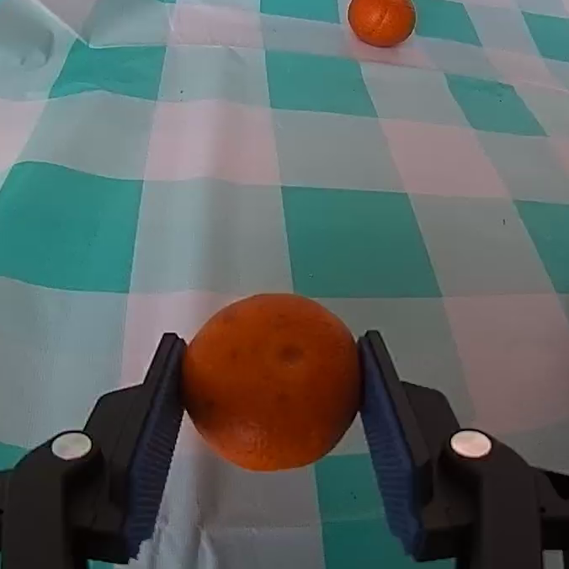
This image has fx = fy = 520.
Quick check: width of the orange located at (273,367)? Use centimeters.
3.7 centimeters

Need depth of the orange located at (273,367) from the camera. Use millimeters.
101 millimeters

